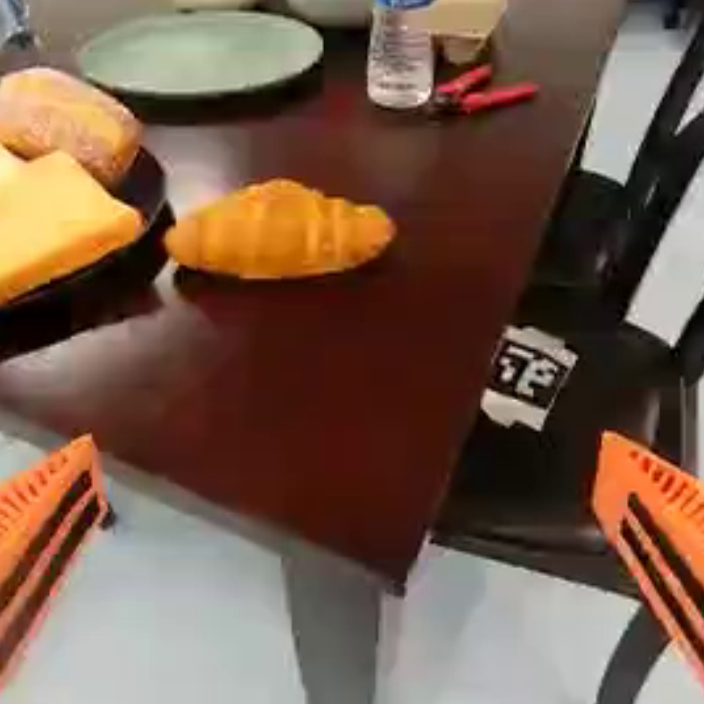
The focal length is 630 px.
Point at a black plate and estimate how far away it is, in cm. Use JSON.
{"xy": [132, 185], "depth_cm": 47.0}
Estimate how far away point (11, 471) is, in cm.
109.4
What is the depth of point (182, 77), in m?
0.642
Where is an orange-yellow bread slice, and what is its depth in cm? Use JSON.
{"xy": [3, 237], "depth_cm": 36.9}
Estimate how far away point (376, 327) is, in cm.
36.2
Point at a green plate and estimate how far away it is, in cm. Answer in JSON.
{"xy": [169, 53], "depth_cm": 69.5}
